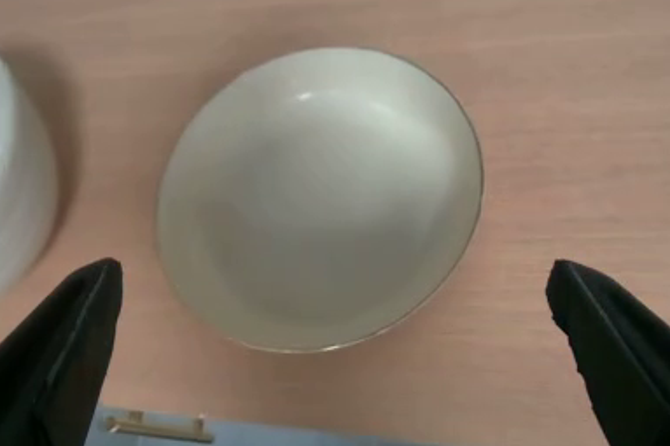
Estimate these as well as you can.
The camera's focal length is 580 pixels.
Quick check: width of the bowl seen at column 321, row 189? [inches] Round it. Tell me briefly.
Something like 6 inches.
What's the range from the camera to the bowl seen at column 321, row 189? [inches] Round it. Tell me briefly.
12 inches or so.
